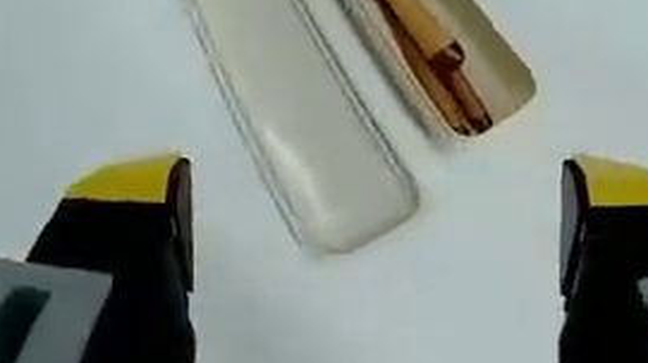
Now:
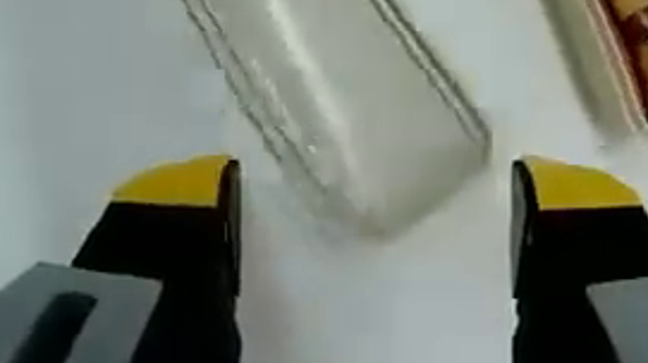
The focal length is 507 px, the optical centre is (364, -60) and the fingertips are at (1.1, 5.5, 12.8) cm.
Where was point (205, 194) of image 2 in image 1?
[154, 191]
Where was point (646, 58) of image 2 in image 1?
[459, 82]
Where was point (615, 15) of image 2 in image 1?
[424, 57]
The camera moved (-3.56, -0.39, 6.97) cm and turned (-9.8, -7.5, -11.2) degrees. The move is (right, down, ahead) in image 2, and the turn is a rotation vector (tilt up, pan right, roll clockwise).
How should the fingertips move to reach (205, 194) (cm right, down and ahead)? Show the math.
Match in image 1: (154, 191)
Lens distortion: too large to triangulate
Estimated depth ~ 8.9 cm
Right of the camera ~ -3.2 cm
Down from the camera ~ 5.1 cm
Offset = (right, down, depth) - fingertips = (-3.2, 5.1, 8.9) - (1.1, 5.5, 12.8) = (-4.3, -0.4, -3.9) cm
Is that point where the fingertips would close? maybe
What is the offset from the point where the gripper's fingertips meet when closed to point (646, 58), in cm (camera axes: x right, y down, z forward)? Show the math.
Match in image 1: (459, 82)
Lens distortion: too large to triangulate
Estimated depth ~ 15.0 cm
Right of the camera ~ 9.6 cm
Down from the camera ~ 4.0 cm
Offset = (right, down, depth) - fingertips = (9.6, 4.0, 15.0) - (1.1, 5.5, 12.8) = (8.5, -1.5, 2.2) cm
Is that point where the fingertips would close? no
